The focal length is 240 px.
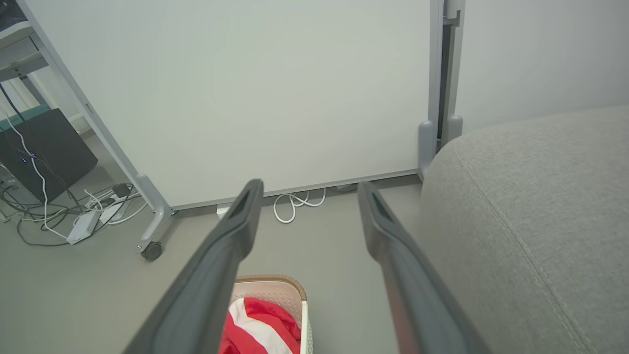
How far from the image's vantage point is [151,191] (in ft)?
2.82

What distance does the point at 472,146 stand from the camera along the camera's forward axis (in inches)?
14.67

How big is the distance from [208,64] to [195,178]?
39.9cm

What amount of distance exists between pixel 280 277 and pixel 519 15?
31.00 inches

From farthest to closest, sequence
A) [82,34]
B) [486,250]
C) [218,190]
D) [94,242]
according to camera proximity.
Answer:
[94,242], [218,190], [82,34], [486,250]

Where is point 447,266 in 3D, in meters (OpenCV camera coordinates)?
(0.201, 0.135, 0.349)

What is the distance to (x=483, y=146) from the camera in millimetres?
358

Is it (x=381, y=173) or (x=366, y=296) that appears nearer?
(x=366, y=296)

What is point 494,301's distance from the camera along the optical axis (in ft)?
0.78

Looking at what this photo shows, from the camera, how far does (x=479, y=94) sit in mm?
635

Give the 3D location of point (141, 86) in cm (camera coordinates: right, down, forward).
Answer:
(-47.8, -24.8, 65.4)

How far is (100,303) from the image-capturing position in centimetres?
71.2

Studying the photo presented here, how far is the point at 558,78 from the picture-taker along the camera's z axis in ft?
1.93

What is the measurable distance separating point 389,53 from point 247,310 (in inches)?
26.81

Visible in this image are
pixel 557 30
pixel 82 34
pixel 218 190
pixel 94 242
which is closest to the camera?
pixel 557 30

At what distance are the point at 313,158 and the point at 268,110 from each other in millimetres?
204

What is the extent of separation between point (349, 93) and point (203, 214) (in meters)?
0.73

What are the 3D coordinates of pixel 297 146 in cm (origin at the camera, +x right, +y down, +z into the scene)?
(-4.7, -9.0, 74.7)

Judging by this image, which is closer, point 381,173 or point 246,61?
point 246,61

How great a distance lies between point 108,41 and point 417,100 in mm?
828

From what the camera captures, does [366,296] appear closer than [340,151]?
Yes

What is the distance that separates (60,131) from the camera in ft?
4.91

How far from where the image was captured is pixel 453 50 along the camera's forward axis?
57.5cm
